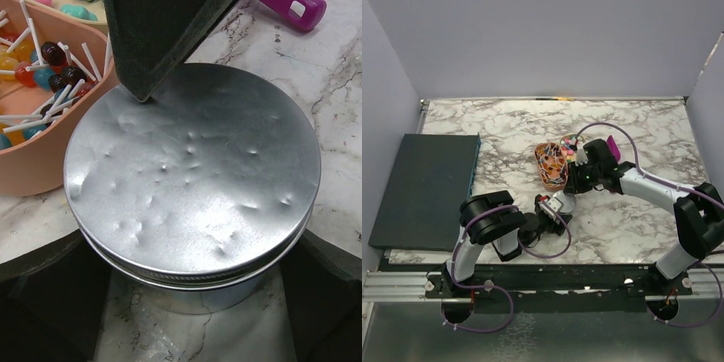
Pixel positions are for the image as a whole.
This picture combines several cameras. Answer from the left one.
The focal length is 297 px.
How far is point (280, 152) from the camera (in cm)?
9.4
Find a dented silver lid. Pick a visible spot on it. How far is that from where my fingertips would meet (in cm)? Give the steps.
Where the fingertips would meet: at (196, 221), depth ≈ 14.9 cm
Dented silver lid: at (192, 166), depth ≈ 9.2 cm
Ahead = object depth - fingertip depth = 9.2 - 14.9 = -5.7 cm
Right of the fingertips ≈ 0.1 cm
Down from the fingertips ≈ -2.4 cm
Straight-line distance = √(ahead² + right² + down²) = √((-5.7)² + 0.1² + (-2.4)²) = 6.2 cm
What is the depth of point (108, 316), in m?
0.133
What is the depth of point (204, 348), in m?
0.127
